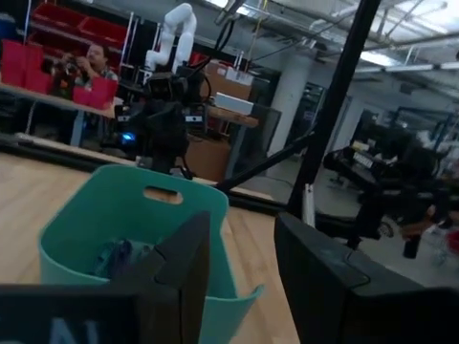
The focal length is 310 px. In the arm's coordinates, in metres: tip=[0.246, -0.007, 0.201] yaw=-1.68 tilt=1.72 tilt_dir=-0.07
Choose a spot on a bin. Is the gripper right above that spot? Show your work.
Bin: pixel (109, 211)
Spot straight below the gripper: below the image
Error right in the image ≈ -0.132 m
Error up in the image ≈ 0.313 m
Image right, in the arm's axes = (cos(yaw), sin(yaw)) = (cos(-1.68), sin(-1.68)) = (-0.109, -0.994)
Image up, in the arm's axes = (-sin(yaw), cos(yaw)) = (0.994, -0.109)
Move = error right · image right + error up · image up = -0.132 · (-0.109, -0.994) + 0.313 · (0.994, -0.109) = (0.326, 0.097) m
New position = tip + move = (0.246, -0.007) + (0.326, 0.097) = (0.572, 0.090) m
Distance to move = √(0.326² + 0.097²) = 0.340 m
Lined up (within 0.02 m)? 0.340 ≥ 0.02, so no
